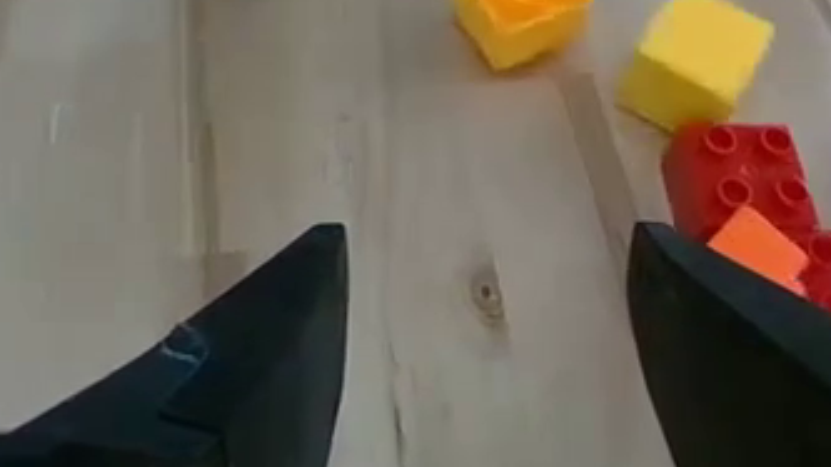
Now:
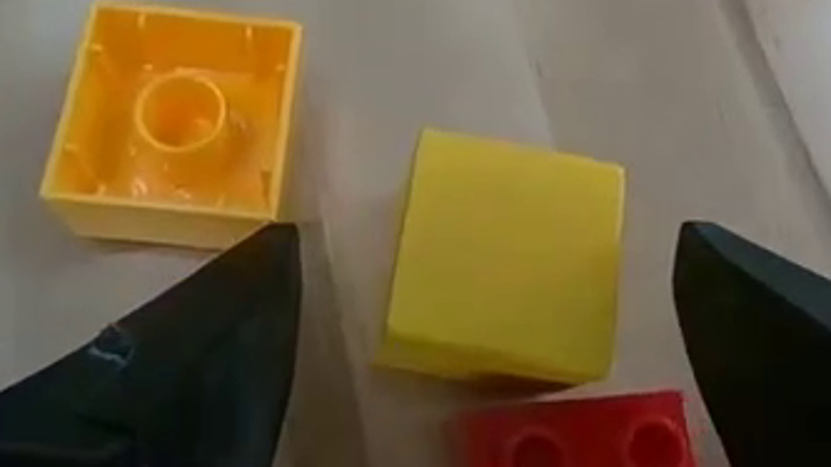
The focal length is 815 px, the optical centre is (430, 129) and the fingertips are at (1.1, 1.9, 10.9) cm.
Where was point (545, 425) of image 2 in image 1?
[721, 124]
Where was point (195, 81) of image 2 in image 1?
out of view
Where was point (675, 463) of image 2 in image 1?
[787, 145]
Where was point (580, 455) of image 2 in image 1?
[739, 138]
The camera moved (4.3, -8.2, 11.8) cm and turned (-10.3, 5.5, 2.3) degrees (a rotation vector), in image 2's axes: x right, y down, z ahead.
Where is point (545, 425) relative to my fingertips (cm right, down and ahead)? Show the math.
Match in image 1: (721, 124)
Lens distortion: small
Corrected for the turn = (721, 124) rotated by (10.3, -5.5, -2.3) degrees = (636, -32)
Disparity in y = -32 - 425 = -457 px
Pixels from centre = -32 - 129 = -161 px
Depth = (focal length × move down - pixels from centre × move ahead) / disparity = (815 × (-8.2) - (-161) × 11.8) / (-457) = (-6683 - (-1899.8)) / (-457) = -4783.2 / (-457) = 10.5 cm
Right of the camera = (x - centre x) × depth / focal length = (545 - 430) × 10.5 / 815 = 1.5 cm
Down from the camera = (y - centre y) × depth / focal length = (425 - 129) × 10.5 / 815 = 3.8 cm
Offset = (right, down, depth) - fingertips = (1.5, 3.8, 10.5) - (1.1, 1.9, 10.9) = (0.4, 1.9, -0.4) cm
Would the fingertips close on that exact spot? maybe
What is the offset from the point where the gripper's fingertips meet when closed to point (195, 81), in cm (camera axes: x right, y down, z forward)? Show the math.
Match in image 1: out of view, so can't triangulate
Estimated depth ≈ 11.8 cm
Right of the camera = (x - centre x) × depth / focal length = (195 - 430) × 11.8 / 815 = -3.4 cm
Down from the camera = (y - centre y) × depth / focal length = (81 - 129) × 11.8 / 815 = -0.7 cm
Offset = (right, down, depth) - fingertips = (-3.4, -0.7, 11.8) - (1.1, 1.9, 10.9) = (-4.5, -2.6, 0.9) cm
Would the fingertips close on that exact spot? no
